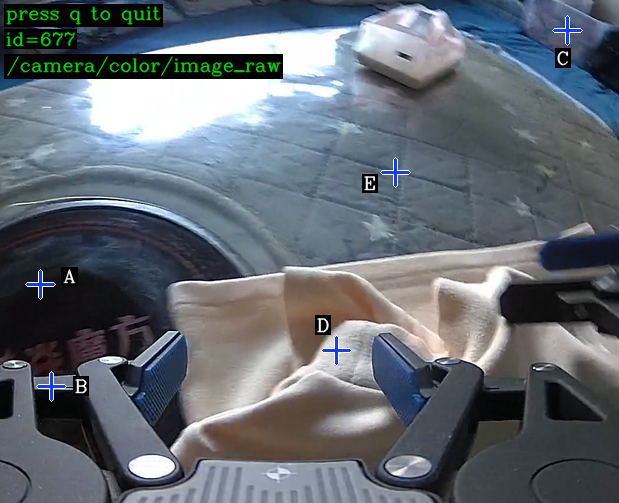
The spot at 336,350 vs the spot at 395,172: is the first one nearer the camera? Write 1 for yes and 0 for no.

1

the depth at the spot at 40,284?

21.8 centimeters

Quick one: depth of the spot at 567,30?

152.3 centimeters

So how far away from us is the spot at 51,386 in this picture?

8.1 centimeters

